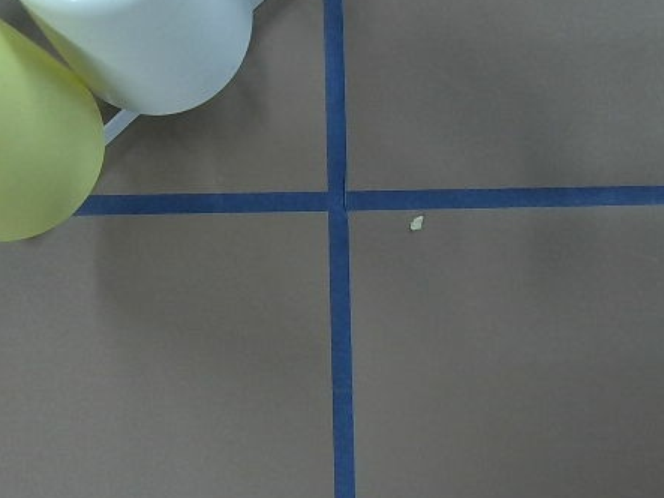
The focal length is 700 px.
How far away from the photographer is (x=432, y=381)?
1.094 feet

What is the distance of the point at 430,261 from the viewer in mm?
341

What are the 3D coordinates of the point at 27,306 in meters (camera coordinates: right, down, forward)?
(-0.145, 0.028, 0.337)

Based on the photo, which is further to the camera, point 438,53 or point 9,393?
point 438,53

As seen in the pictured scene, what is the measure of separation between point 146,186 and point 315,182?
82 mm

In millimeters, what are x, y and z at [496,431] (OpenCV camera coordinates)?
(80, 88, 330)

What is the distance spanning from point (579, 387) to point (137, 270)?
0.728ft

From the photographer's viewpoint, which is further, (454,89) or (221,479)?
(454,89)

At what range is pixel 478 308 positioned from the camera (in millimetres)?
338

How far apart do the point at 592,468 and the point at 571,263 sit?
3.95 inches

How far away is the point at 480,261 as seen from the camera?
0.341 m

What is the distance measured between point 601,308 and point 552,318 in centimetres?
2.5

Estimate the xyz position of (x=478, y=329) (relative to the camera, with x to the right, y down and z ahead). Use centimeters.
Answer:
(7.2, 3.9, 33.7)

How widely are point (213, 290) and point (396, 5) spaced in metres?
0.170

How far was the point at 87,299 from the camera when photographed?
1.107 feet

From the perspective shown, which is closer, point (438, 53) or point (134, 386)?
point (134, 386)

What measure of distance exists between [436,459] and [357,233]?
0.116 metres

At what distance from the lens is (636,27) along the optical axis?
35.7 centimetres

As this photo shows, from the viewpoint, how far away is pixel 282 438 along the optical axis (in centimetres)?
32.9

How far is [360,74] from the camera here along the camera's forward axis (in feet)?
1.159

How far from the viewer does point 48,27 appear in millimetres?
216
